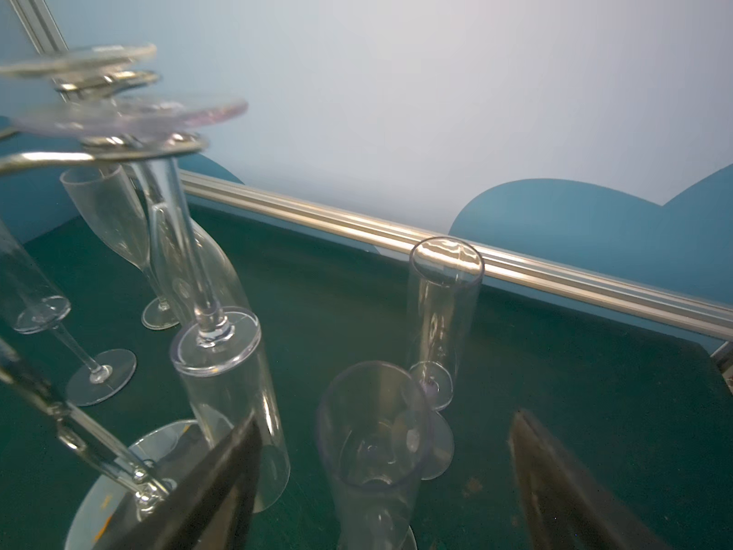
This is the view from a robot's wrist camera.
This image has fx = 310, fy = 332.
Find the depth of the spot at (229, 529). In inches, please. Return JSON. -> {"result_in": 3}
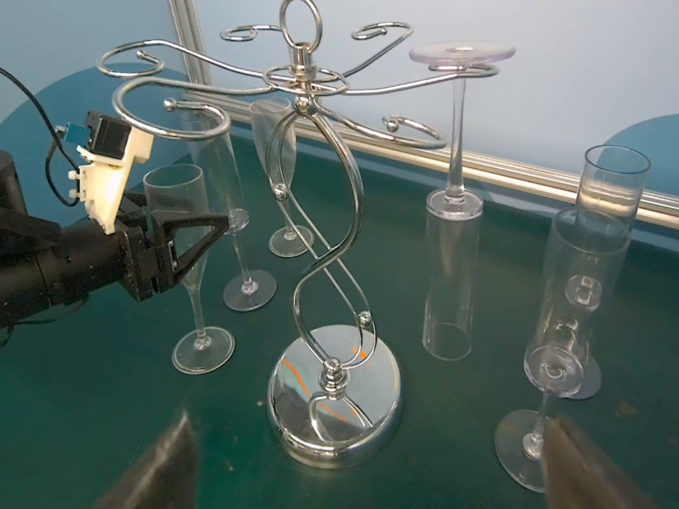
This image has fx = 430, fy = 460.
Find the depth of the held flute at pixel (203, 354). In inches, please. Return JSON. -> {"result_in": 21}
